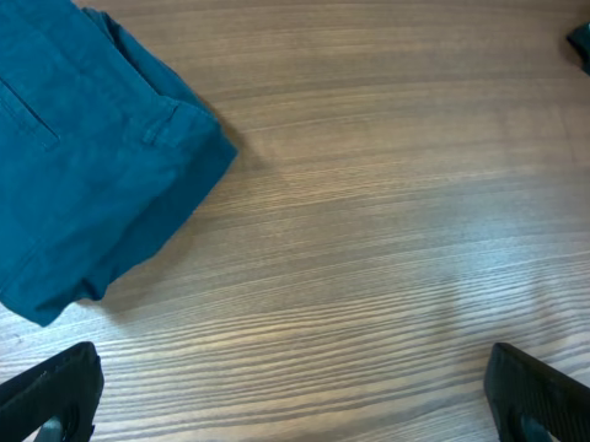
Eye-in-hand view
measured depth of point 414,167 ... 525 millimeters
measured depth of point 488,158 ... 546 millimeters
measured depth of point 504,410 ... 87 millimeters
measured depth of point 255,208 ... 477 millimeters
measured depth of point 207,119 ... 351 millimeters
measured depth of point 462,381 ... 469 millimeters
